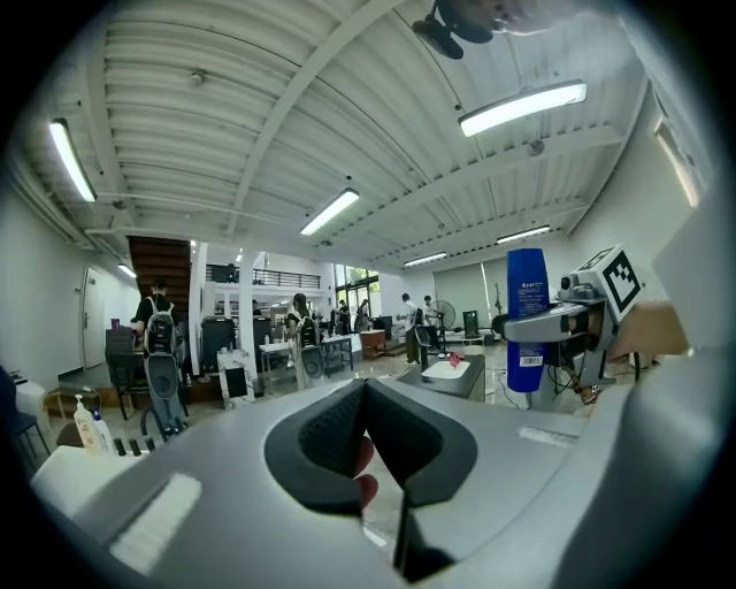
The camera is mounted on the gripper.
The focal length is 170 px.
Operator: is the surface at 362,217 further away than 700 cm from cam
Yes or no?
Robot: No.
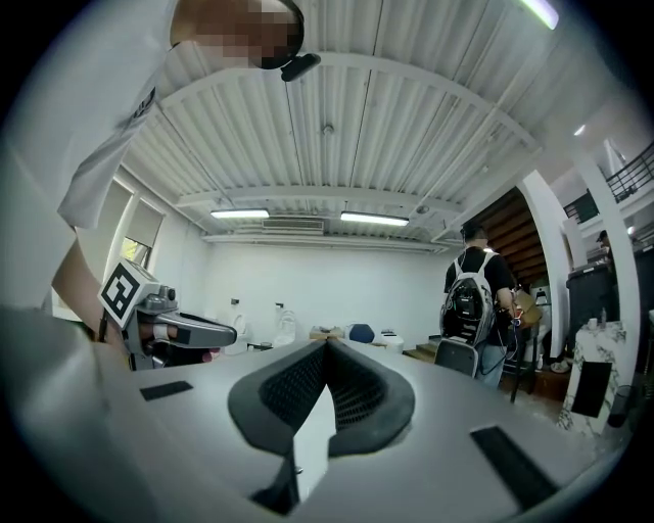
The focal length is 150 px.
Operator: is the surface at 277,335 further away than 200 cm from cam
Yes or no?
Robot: Yes.
